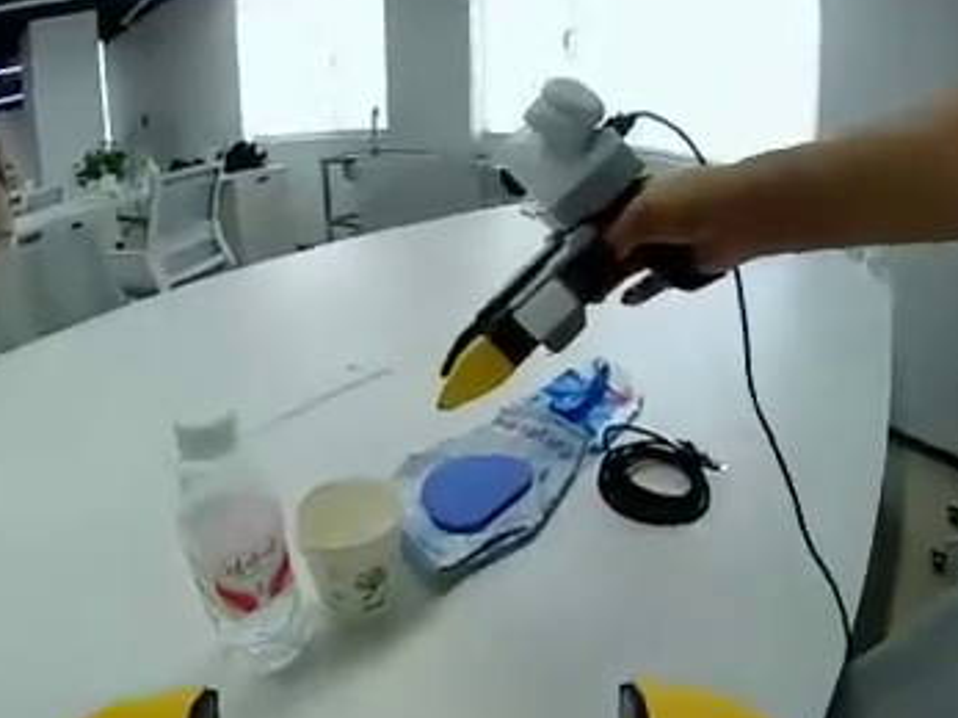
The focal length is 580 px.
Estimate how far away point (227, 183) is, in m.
3.022
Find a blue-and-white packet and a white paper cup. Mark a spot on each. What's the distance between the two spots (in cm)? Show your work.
Blue-and-white packet: pixel (495, 484), depth ≈ 49.3 cm
White paper cup: pixel (349, 545), depth ≈ 33.8 cm
Offset across the image ≈ 10.9 cm
Depth offset = 49.3 - 33.8 = 15.5 cm
Straight-line distance = sqrt(offset across the image^2 + depth offset^2) = sqrt(10.9^2 + 15.5^2) = 18.9 cm
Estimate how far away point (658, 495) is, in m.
0.464
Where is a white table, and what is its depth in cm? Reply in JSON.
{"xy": [75, 473], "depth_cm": 53.6}
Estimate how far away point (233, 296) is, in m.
1.003
